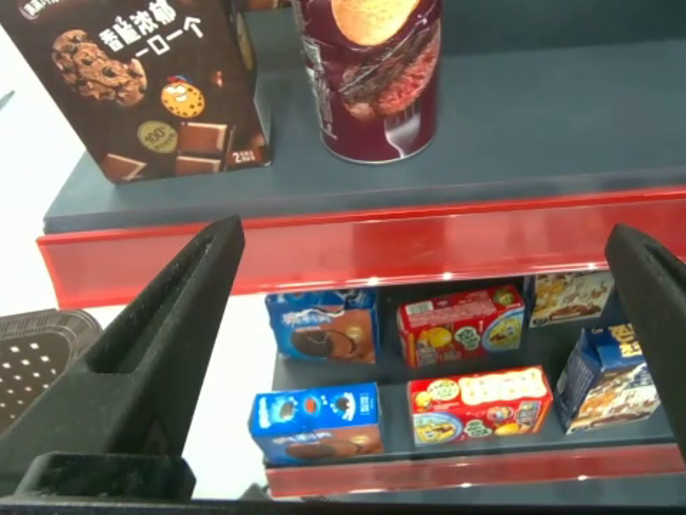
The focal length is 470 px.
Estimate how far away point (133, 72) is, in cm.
20.7
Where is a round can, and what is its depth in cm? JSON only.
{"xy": [369, 37], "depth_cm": 20.1}
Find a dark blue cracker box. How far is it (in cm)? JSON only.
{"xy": [312, 424], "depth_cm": 49.3}
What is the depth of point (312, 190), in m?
0.240
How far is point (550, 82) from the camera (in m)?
0.292
